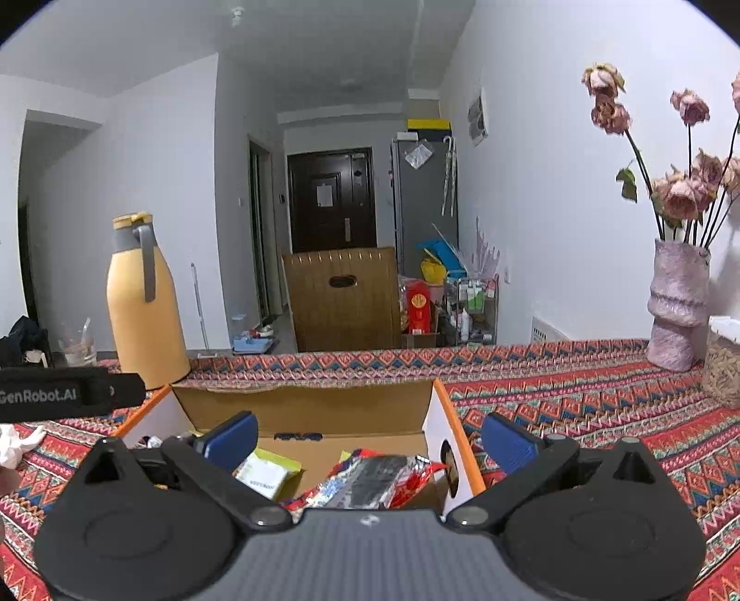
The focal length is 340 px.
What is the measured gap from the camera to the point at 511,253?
5.611ft

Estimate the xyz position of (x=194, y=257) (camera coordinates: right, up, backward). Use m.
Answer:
(-1.481, 0.638, -2.558)

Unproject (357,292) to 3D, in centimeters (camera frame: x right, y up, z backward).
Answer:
(-4.8, 14.0, -116.8)

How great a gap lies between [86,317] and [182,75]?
258.6 cm

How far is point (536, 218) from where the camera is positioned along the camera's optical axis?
4.441 ft

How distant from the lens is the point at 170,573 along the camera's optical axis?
0.035 m

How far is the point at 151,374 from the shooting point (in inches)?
20.37

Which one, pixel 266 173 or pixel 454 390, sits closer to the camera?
pixel 454 390

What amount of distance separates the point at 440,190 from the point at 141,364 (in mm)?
2851

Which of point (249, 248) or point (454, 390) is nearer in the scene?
point (454, 390)

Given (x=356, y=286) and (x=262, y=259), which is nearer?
(x=356, y=286)

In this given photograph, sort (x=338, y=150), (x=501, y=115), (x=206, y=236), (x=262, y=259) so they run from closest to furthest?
(x=501, y=115), (x=206, y=236), (x=262, y=259), (x=338, y=150)

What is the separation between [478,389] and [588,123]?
3.280ft

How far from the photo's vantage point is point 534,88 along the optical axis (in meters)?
1.084

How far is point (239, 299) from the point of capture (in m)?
3.010

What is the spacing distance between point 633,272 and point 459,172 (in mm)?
2259

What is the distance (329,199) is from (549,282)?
3902 mm

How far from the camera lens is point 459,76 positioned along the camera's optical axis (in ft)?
6.938

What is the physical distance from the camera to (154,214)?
7.969 feet

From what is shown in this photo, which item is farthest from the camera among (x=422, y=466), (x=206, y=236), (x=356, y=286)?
(x=206, y=236)

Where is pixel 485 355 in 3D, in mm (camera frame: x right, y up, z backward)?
(211, -41, -609)

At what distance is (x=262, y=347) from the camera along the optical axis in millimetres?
2801

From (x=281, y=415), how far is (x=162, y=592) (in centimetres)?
36.7
